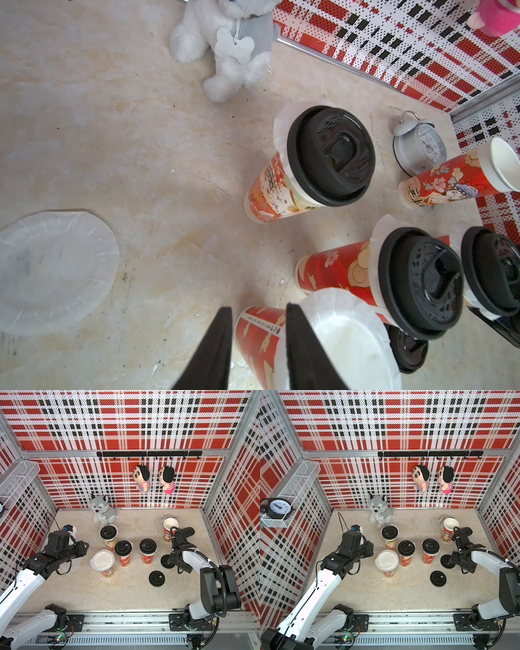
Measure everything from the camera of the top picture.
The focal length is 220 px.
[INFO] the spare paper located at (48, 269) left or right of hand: Left.
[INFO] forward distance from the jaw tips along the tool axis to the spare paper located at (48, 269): 4 inches.
